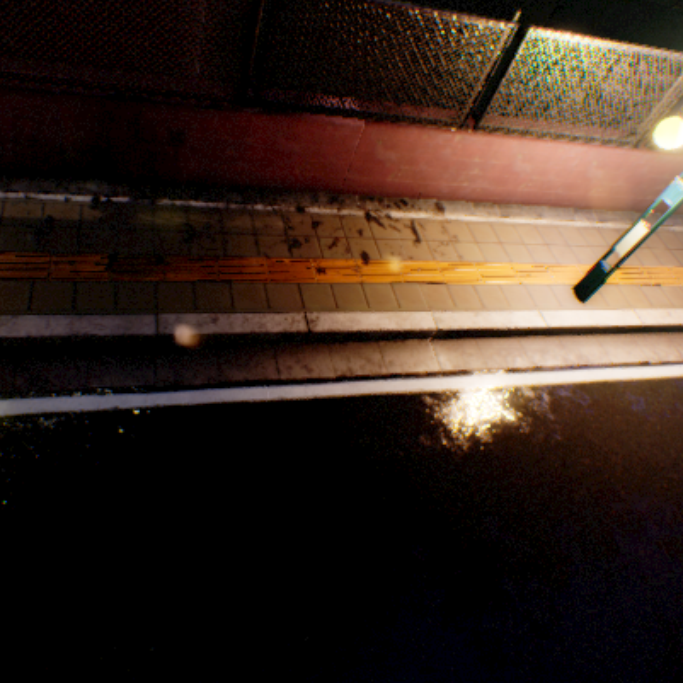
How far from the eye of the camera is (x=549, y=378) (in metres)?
6.02

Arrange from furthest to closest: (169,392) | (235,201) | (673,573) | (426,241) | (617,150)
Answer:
(617,150)
(426,241)
(235,201)
(673,573)
(169,392)

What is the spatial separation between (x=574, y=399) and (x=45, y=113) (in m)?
5.95

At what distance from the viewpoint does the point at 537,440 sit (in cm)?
549

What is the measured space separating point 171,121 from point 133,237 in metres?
1.20

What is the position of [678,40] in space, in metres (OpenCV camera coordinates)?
(13.42, -12.07, 21.75)

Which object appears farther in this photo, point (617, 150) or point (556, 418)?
point (617, 150)

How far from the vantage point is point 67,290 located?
15.2 feet

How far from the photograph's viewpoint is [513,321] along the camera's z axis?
6066 mm

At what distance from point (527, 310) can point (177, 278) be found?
381 centimetres

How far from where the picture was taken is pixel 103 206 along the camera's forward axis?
17.4 feet

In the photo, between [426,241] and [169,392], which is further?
[426,241]

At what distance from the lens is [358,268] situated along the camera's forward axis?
5842 millimetres

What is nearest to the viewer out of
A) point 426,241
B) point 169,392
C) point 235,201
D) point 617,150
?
point 169,392

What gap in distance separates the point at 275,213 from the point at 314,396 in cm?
219

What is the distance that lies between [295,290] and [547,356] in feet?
9.51

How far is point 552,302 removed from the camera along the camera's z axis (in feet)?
21.1

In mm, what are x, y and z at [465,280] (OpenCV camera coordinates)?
(1389, -705, 6213)

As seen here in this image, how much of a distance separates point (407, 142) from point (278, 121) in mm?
1524

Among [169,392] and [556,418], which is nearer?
[169,392]

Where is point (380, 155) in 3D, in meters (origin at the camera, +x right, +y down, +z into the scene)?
(0.44, -2.12, 6.08)

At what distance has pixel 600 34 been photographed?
20651 mm

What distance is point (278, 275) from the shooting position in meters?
5.45
